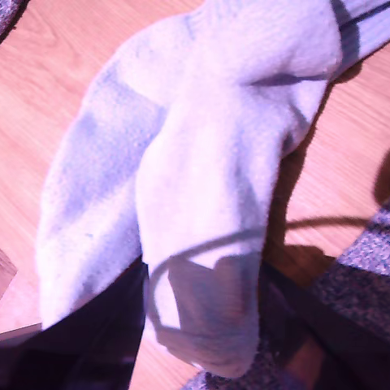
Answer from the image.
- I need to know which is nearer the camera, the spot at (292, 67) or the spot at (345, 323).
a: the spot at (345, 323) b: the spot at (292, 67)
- a
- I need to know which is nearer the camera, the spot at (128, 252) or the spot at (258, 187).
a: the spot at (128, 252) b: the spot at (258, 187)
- b
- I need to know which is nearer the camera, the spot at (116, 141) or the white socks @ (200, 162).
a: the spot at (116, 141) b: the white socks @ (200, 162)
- b
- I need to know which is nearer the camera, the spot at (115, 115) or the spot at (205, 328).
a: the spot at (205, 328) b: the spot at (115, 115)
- a
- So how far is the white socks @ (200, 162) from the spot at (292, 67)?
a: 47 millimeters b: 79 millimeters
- a
